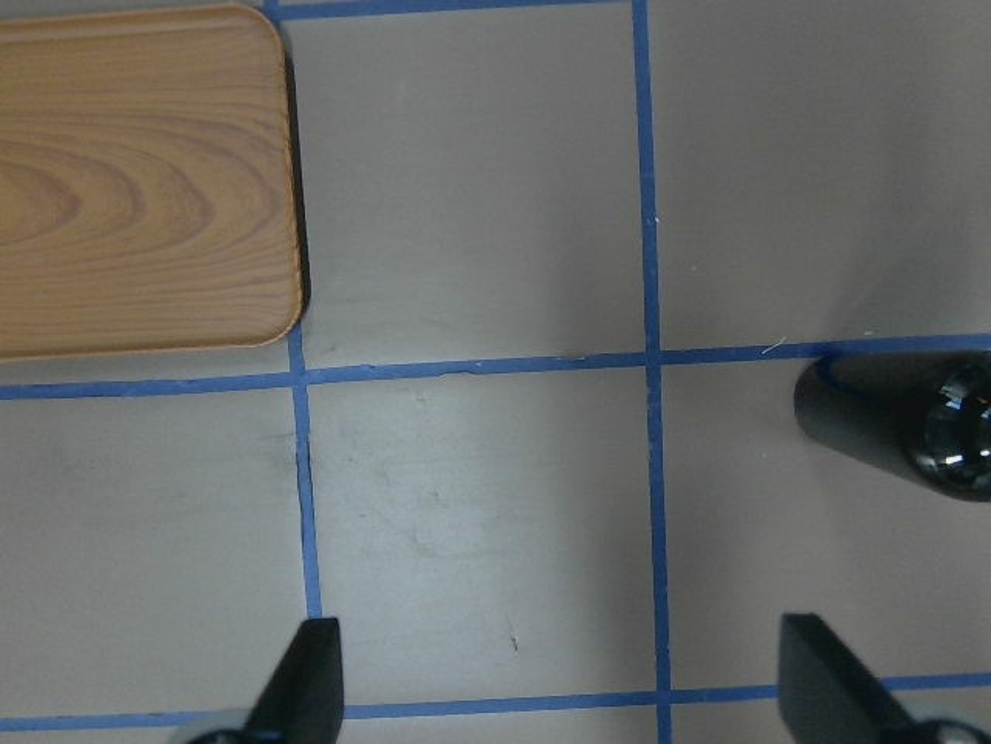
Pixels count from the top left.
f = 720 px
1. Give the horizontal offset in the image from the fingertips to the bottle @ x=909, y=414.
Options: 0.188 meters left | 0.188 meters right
0.188 meters right
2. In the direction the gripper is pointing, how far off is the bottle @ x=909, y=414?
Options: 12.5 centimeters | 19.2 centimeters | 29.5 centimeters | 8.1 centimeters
19.2 centimeters
